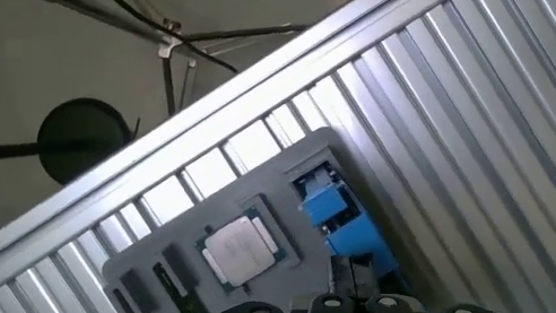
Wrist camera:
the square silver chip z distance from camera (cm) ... 31.9
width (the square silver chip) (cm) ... 4.8
